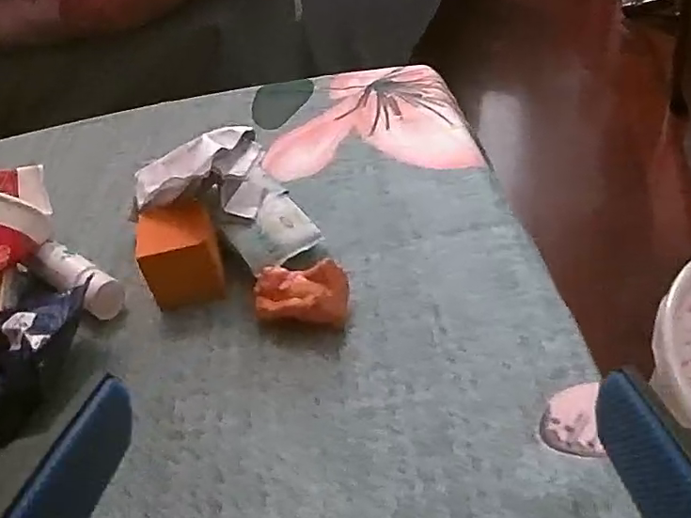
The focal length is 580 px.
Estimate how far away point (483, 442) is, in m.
0.197
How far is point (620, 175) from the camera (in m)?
1.199
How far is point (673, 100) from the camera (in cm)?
130.7
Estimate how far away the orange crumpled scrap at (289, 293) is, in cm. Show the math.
Physical span ≈ 4.2 cm
Edges: (254, 293), (350, 293)
Apparent span = 350 − 254 = 96 px
Distance = focal length × physical span ÷ apparent span = 580 × 4.2 ÷ 96 = 25.4 cm
